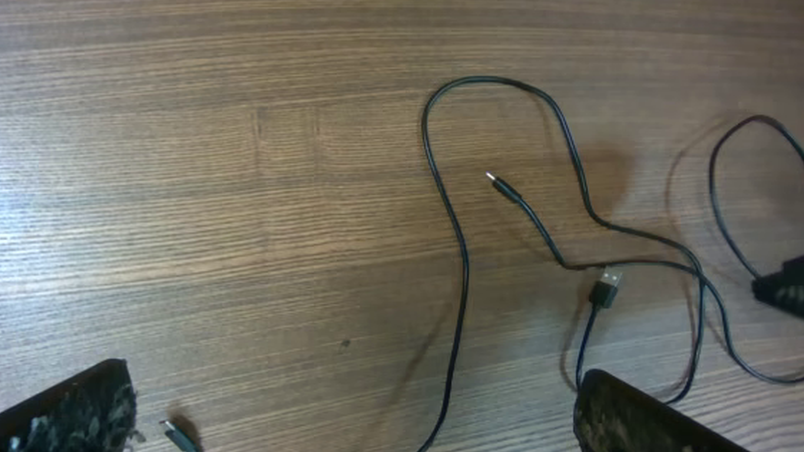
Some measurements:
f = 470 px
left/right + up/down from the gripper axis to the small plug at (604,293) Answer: 17.6cm to the right / 11.9cm down
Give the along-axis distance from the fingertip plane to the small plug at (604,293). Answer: 20.6cm
